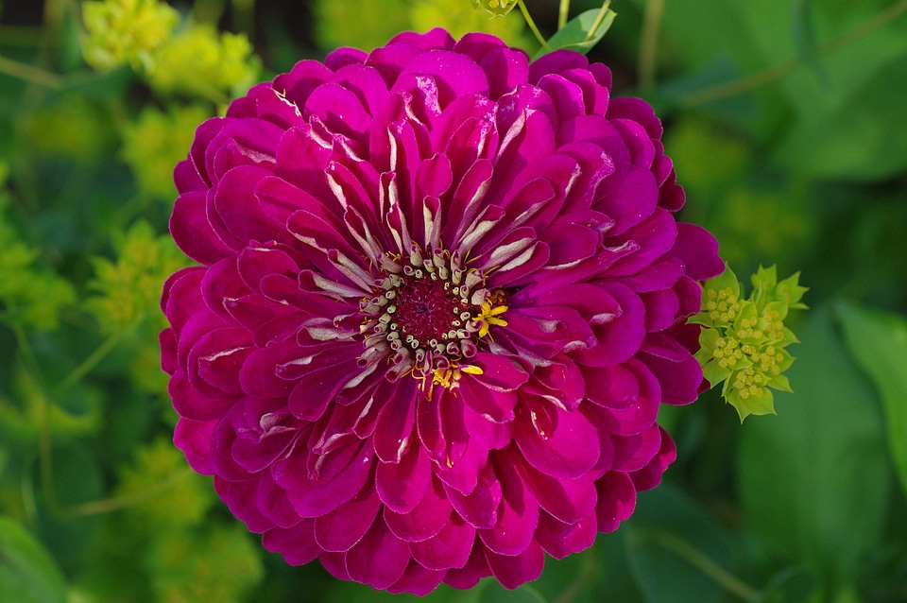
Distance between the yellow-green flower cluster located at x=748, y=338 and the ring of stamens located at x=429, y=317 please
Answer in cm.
5.7 cm
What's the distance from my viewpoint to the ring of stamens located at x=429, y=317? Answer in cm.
22.2 cm
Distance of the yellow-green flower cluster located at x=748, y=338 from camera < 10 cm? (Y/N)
N
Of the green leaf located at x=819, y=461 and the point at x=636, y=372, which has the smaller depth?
the point at x=636, y=372
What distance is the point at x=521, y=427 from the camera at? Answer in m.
0.205 m
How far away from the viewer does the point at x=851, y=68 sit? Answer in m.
0.323 m
